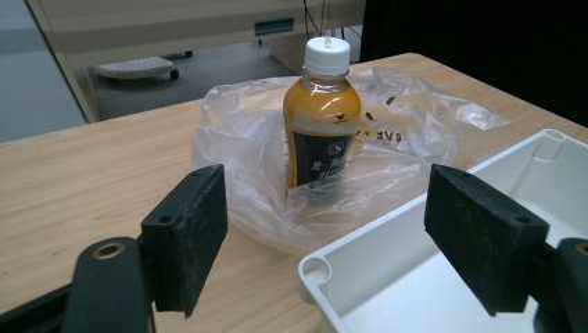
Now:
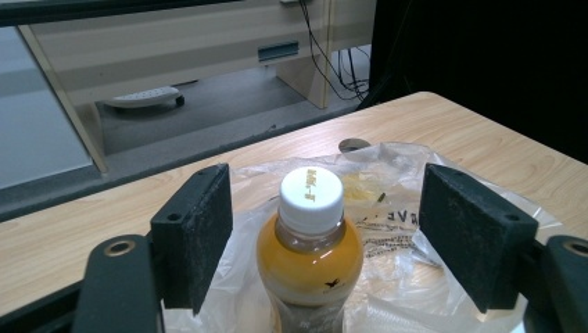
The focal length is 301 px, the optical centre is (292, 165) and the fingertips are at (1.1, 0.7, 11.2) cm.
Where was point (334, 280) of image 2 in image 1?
[342, 115]
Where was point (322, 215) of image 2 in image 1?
[336, 58]
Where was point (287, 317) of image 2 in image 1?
[303, 151]
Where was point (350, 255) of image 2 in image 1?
[353, 100]
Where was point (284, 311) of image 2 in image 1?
[301, 146]
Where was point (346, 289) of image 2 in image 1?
[349, 126]
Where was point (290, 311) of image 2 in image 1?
[306, 144]
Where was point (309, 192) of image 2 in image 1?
[327, 45]
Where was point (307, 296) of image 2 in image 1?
[321, 126]
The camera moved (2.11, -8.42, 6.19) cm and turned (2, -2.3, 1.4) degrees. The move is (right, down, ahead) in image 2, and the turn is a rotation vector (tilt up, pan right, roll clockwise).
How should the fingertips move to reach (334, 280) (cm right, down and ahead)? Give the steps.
Same point in image 1: (342, 115)
Lens distortion: small
Corrected for the turn = (342, 115) rotated by (-2, 2.3, -1.4) degrees = (353, 124)
Disparity in y = 124 - 280 = -156 px
Pixels from centre = 124 - 165 = -41 px
Depth = (focal length * move down - pixels from centre * move ahead) / disparity = (301 * (-8.42) - (-41) * 6.19) / (-156) = (-2534.42 - (-253.79)) / (-156) = -2280.63 / (-156) = 14.6 cm
Right of the camera = (x - centre x) * depth / focal length = (334 - 292) * 14.6 / 301 = 2.0 cm
Down from the camera = (y - centre y) * depth / focal length = (280 - 165) * 14.6 / 301 = 5.6 cm
Offset = (right, down, depth) - fingertips = (2.0, 5.6, 14.6) - (1.1, 0.7, 11.2) = (0.9, 4.9, 3.4) cm
Would closing now pinch that exact spot? no
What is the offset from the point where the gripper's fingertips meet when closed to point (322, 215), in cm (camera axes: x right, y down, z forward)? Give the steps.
Same point in image 1: (336, 58)
Lens distortion: small
Corrected for the turn = (336, 58) rotated by (-2, 2.3, -1.4) degrees = (345, 68)
Disparity in y = 68 - 215 = -147 px
Pixels from centre = 68 - 165 = -97 px
Depth = (focal length * move down - pixels from centre * move ahead) / disparity = (301 * (-8.42) - (-97) * 6.19) / (-147) = (-2534.42 - (-600.43)) / (-147) = -1933.99 / (-147) = 13.2 cm
Right of the camera = (x - centre x) * depth / focal length = (322 - 292) * 13.2 / 301 = 1.3 cm
Down from the camera = (y - centre y) * depth / focal length = (215 - 165) * 13.2 / 301 = 2.2 cm
Offset = (right, down, depth) - fingertips = (1.3, 2.2, 13.2) - (1.1, 0.7, 11.2) = (0.2, 1.5, 2.0) cm
Would closing now pinch that exact spot? no
